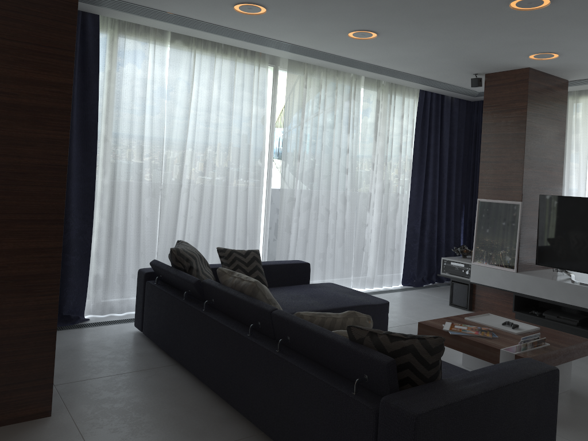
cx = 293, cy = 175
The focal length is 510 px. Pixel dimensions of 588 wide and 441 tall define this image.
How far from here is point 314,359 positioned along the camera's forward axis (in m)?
2.37

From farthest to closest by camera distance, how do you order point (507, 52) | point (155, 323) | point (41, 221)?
point (507, 52)
point (155, 323)
point (41, 221)

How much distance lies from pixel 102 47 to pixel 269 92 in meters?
1.79

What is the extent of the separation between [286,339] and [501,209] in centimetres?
350

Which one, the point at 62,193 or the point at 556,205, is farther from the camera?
the point at 556,205

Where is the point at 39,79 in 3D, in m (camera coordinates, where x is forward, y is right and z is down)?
(2.52, -1.27, -0.48)

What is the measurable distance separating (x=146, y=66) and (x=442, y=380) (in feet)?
11.8

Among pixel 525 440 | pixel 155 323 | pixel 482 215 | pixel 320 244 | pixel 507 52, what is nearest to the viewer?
pixel 525 440

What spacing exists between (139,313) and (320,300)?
1435 mm

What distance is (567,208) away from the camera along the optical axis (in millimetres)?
4832

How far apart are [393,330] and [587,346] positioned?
1.59 meters

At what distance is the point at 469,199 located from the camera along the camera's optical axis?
7133 mm

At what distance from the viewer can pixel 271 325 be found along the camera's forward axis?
2640 millimetres

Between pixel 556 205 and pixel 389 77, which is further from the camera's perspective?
pixel 389 77

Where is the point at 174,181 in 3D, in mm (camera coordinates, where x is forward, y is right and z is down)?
(4756, -1123, 61)

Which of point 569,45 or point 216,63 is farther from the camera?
point 216,63

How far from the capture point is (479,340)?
3.22 metres

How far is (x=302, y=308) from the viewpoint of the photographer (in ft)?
12.6

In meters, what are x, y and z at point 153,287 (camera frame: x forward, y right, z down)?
(3.79, -1.05, 0.84)

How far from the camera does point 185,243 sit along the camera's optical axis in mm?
4007

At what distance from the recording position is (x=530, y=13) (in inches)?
140

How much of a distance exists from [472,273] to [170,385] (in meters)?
3.53

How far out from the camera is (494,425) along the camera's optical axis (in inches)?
79.9
